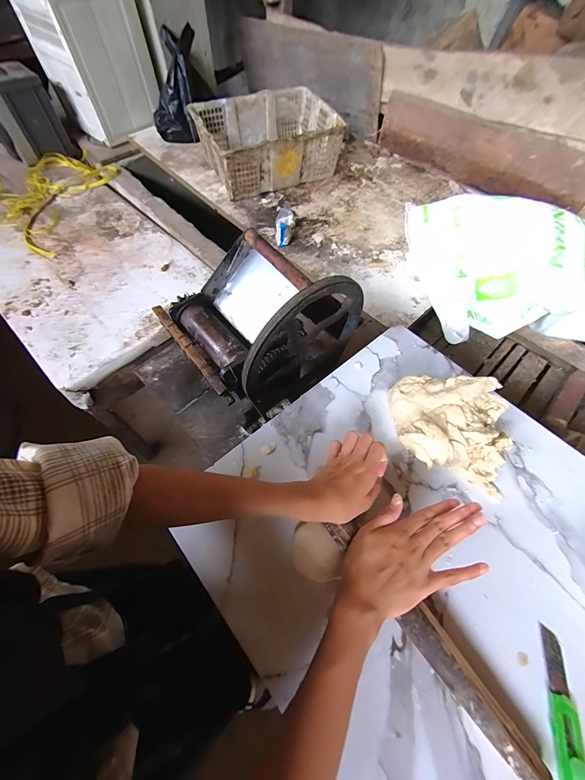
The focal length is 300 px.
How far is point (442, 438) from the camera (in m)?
0.381
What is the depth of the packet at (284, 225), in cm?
98.1
